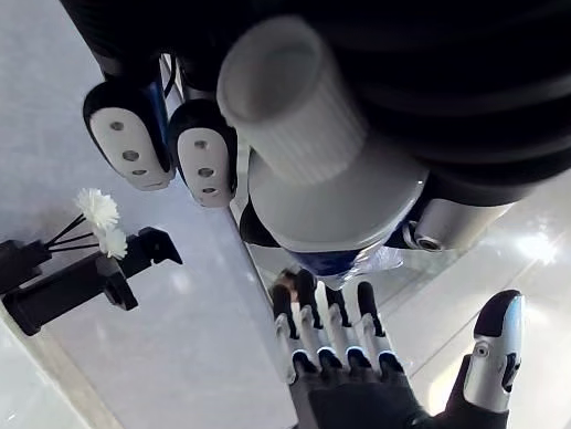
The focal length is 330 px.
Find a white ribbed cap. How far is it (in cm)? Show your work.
Pixel: (282, 94)
Edges: (240, 39), (347, 167)
Apparent span = sqrt((347 - 240)**2 + (167 - 39)**2) = 167 px
Real span ~ 3.0 cm
Distance from the camera = focal length * real span / apparent span = 330 * 3.0 / 167 = 5.9 cm
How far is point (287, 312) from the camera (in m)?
0.224
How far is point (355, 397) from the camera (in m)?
0.180
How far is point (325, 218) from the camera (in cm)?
7.2
